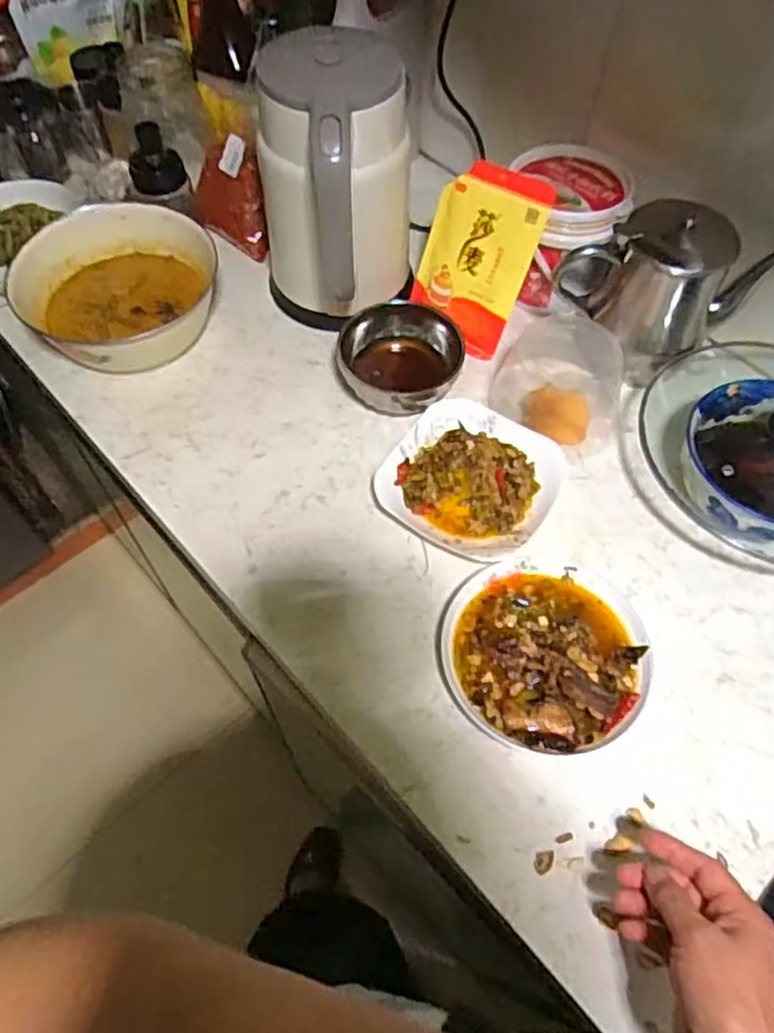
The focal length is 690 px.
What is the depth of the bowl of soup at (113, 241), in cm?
72.0
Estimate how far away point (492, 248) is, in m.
0.714
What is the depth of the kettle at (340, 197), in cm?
67.5
